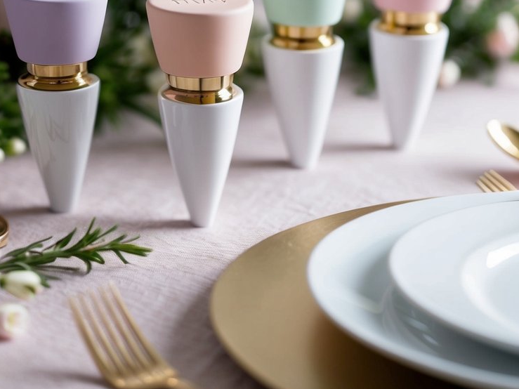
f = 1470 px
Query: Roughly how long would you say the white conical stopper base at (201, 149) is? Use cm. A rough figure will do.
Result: 6 centimetres
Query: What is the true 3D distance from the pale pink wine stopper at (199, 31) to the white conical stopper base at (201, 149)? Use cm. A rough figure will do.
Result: 6 centimetres
